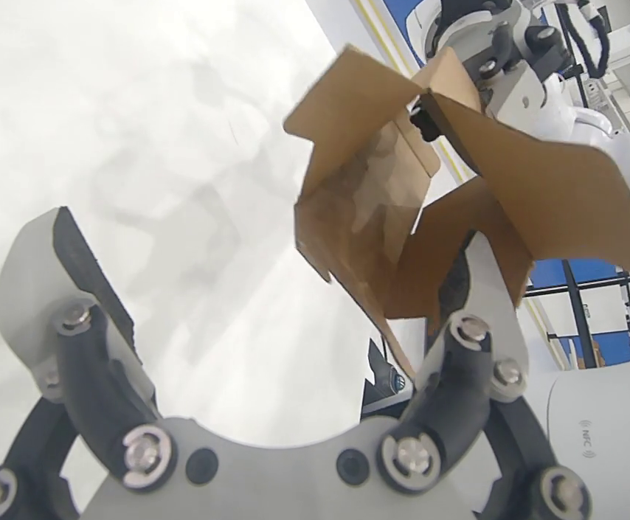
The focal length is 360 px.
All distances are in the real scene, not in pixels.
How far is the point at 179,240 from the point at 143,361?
0.087 meters

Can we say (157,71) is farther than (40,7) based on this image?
Yes

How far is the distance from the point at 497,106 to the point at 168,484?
17.8 cm

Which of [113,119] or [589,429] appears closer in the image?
[113,119]

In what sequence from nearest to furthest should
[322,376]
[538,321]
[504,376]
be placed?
1. [504,376]
2. [322,376]
3. [538,321]

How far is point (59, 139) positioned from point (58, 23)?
86 mm

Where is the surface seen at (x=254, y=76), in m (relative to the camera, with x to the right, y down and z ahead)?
(-0.066, -0.203, 0.367)

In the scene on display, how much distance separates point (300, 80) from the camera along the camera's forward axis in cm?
44.6

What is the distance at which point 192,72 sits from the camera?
291 millimetres

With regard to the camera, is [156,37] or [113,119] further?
[156,37]

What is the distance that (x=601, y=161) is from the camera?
0.082 meters

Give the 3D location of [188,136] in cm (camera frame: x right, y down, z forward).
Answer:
(-10.5, -10.3, 27.8)

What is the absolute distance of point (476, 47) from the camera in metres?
0.191

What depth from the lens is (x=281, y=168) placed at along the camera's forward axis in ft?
1.240

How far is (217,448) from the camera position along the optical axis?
61mm

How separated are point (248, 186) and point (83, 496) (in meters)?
0.250

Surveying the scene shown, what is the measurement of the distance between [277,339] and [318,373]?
71 mm

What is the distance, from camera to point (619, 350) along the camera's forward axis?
400.8 cm

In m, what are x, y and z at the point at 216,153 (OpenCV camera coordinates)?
(-0.087, -0.095, 0.301)

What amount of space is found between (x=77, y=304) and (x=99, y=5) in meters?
0.270

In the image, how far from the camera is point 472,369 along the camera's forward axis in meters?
0.079

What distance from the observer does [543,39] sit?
0.164 metres

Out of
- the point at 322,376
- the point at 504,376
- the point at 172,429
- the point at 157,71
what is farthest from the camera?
the point at 322,376
